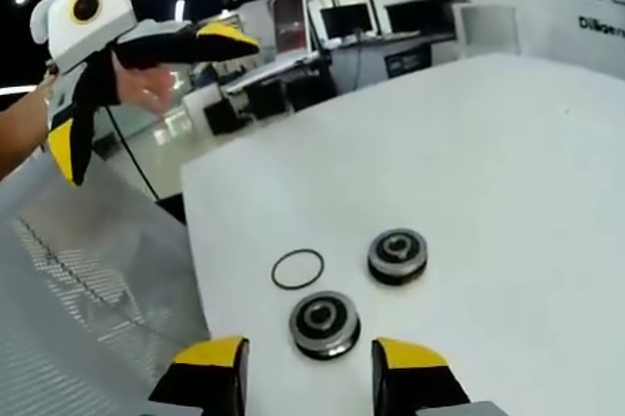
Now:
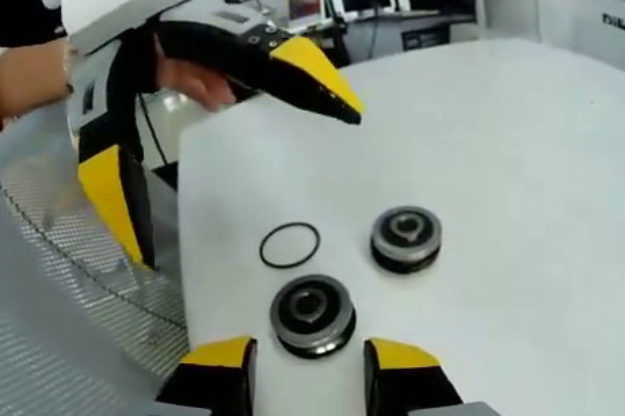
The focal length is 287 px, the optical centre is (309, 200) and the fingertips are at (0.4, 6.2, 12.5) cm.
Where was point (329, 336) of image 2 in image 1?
[339, 340]
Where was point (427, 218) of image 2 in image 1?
[414, 238]
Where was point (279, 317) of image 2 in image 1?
[297, 326]
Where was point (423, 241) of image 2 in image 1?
[412, 257]
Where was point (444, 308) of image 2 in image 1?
[434, 311]
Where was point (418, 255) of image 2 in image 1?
[408, 269]
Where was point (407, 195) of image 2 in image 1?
[395, 216]
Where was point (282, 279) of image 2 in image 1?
[295, 297]
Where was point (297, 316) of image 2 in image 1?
[311, 325]
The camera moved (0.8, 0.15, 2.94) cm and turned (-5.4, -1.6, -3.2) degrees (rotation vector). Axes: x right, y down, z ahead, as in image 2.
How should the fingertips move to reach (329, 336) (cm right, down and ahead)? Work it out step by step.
Match in image 1: (339, 340)
Lens distortion: too large to triangulate
Depth ≈ 12.2 cm
Right of the camera ≈ 0.9 cm
Down from the camera ≈ 6.3 cm
Offset = (right, down, depth) − fingertips = (0.9, 6.3, 12.2) − (0.4, 6.2, 12.5) = (0.5, 0.1, -0.3) cm
If I closed now, would that point be between the fingertips? yes
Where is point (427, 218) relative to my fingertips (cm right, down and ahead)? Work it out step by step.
Match in image 1: (414, 238)
Lens distortion: small
With the camera's turn undone = (414, 238) rotated by (5.4, 1.6, 3.2) degrees = (421, 217)
Parallax in x = 421 − 427 = -6 px, too small to triangulate
Depth ≈ 16.2 cm
Right of the camera ≈ 7.1 cm
Down from the camera ≈ 1.1 cm
Offset = (right, down, depth) − fingertips = (7.1, 1.1, 16.2) − (0.4, 6.2, 12.5) = (6.7, -5.1, 3.7) cm
If I closed now, would that point be between the fingertips? no
